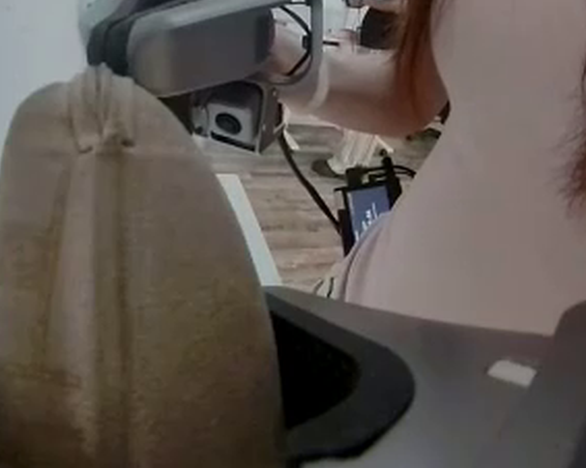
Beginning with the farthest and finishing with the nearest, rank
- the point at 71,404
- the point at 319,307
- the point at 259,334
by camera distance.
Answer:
the point at 319,307 > the point at 259,334 > the point at 71,404

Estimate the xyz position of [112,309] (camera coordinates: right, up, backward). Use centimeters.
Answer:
(-3.7, -1.9, -6.2)

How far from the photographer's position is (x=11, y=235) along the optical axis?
0.053m

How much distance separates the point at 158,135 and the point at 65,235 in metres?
0.036

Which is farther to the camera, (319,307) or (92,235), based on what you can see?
(319,307)

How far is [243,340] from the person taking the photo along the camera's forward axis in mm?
78

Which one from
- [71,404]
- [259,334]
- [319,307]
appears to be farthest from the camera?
[319,307]

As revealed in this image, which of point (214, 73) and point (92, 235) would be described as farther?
point (214, 73)

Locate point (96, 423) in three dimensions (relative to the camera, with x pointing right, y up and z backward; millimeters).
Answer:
(-35, -43, -56)

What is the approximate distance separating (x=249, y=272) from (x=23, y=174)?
2.52 inches

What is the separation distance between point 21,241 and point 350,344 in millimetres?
83

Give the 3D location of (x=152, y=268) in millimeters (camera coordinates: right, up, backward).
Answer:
(-30, -9, -67)

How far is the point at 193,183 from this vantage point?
7.8cm

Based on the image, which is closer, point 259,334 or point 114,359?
point 114,359

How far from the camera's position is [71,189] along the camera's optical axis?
2.41 inches

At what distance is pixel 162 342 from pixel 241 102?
149mm

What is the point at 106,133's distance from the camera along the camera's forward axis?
0.068 meters

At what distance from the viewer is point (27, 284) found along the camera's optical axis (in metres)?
0.054

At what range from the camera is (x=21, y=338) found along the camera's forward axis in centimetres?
5.3

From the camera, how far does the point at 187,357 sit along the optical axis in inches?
2.73

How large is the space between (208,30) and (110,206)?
65 mm

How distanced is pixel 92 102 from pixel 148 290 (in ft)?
0.179

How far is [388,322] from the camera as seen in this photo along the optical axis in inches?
3.81
